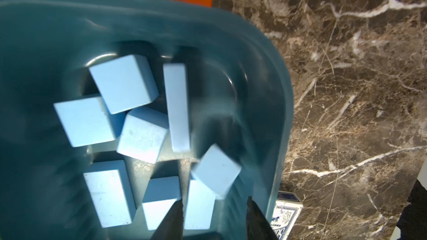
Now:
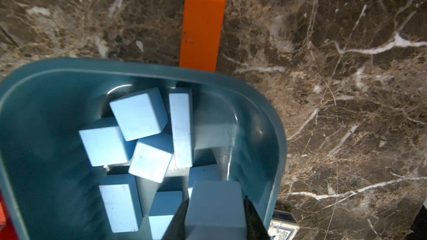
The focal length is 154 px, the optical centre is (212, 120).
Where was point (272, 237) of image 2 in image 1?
[275, 219]
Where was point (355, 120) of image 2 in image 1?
[353, 90]
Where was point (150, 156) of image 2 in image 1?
[141, 131]
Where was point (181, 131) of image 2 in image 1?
[174, 100]
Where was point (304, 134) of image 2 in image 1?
[303, 106]
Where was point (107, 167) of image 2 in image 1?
[91, 152]
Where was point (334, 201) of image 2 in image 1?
[335, 177]
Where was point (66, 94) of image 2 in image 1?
[34, 57]
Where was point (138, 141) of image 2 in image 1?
[127, 116]
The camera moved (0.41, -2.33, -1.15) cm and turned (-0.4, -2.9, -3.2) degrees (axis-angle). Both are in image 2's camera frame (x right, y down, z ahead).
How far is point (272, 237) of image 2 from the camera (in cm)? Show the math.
Match in image 1: (275, 219)
Lens distortion: small, but non-square pixels can throw off triangulation
Estimated depth: about 18.7 cm
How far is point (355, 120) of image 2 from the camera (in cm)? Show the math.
Match in image 1: (353, 90)
Lens distortion: small
Without the rotation = (353, 90) rotated by (0.4, 2.9, 3.2) degrees = (370, 96)
Parallax in y = 96 - 120 = -24 px
Pixels from centre = 96 - 120 = -24 px
Depth = (focal length * move down - pixels from centre * move ahead) / parallax = (154 * (-2.33) - (-24) * (-1.15)) / (-24) = (-358.82 - 27.6) / (-24) = -386.42 / (-24) = 16.1 cm
